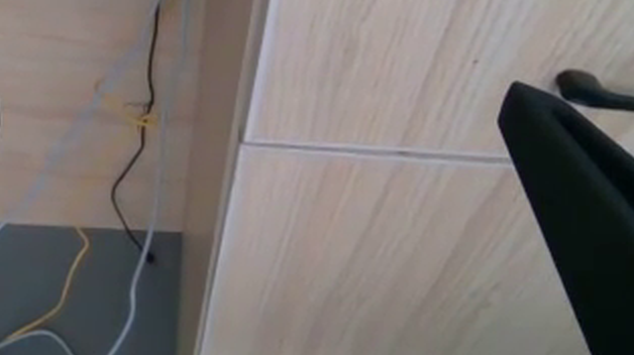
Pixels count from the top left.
distance camera to the spot at (172, 283) = 1204 mm
distance camera to the spot at (114, 347) = 1109 mm
distance camera to the spot at (307, 345) = 620 mm
distance camera to the spot at (108, 148) = 1071 mm
